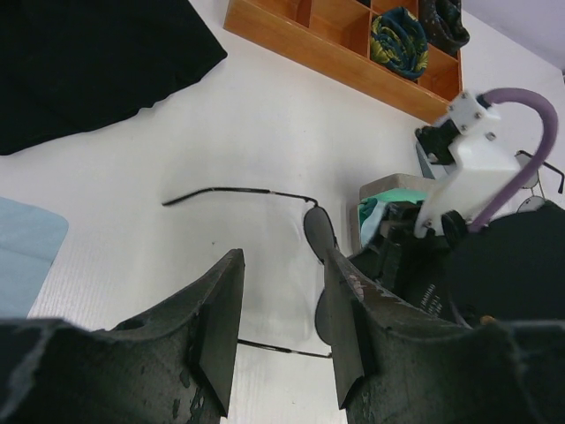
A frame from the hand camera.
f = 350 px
Work out how far left or right the light blue cloth at pixel (32, 231) is from the claw. No need to be exact. Say it as you would aloud.

Left by twenty centimetres.

How much farther forward along the gripper's axis is the light blue cloth at pixel (32, 231) than the fingertips? No need to be exact. Say it as you would aloud.

Eight centimetres.

